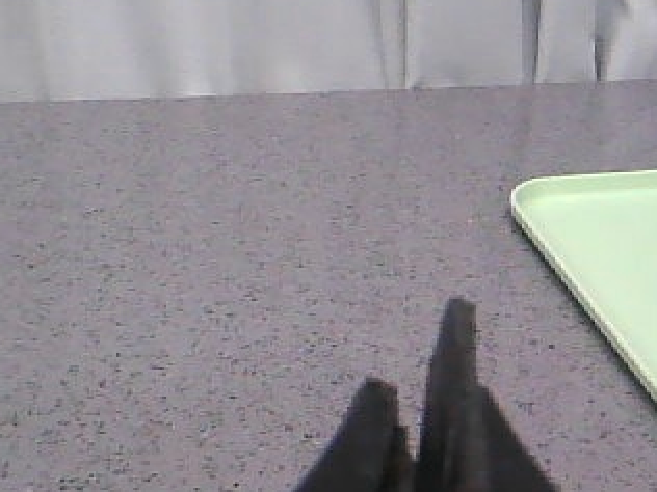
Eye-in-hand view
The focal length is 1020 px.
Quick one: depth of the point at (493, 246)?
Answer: About 56.3 centimetres
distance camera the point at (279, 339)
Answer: About 48.1 centimetres
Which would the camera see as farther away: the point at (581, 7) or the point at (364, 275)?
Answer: The point at (581, 7)
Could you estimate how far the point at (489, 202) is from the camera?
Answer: About 61.2 centimetres
